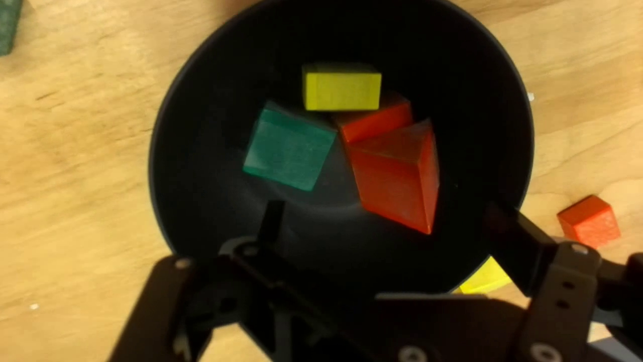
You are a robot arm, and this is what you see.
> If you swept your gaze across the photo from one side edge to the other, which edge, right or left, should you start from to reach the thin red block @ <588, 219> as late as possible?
left
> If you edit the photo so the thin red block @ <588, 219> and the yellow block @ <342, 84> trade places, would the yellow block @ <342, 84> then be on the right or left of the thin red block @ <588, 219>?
right
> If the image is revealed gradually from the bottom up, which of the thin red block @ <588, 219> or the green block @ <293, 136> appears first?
the thin red block
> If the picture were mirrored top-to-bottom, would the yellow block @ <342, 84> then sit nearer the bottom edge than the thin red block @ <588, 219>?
yes
